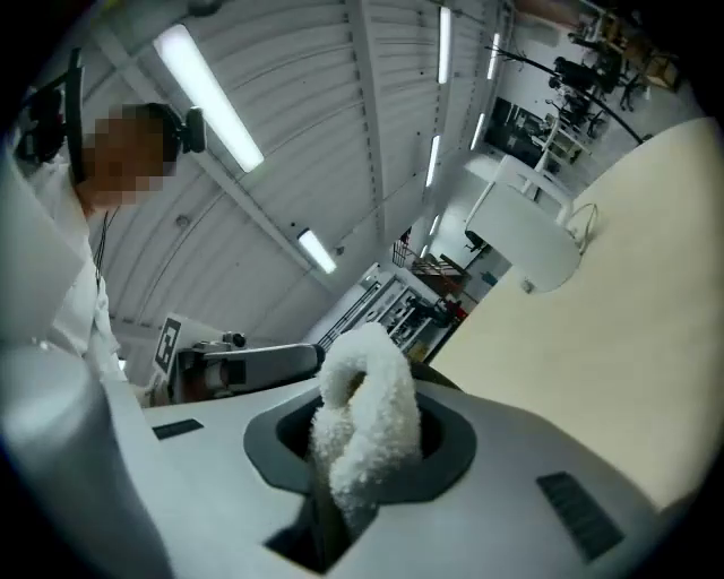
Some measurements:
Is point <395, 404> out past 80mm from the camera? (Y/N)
N

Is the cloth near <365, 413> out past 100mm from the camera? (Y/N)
N

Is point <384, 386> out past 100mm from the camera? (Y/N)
N

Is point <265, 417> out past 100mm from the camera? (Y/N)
N

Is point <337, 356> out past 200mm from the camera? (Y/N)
N

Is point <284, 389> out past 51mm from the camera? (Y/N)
Y

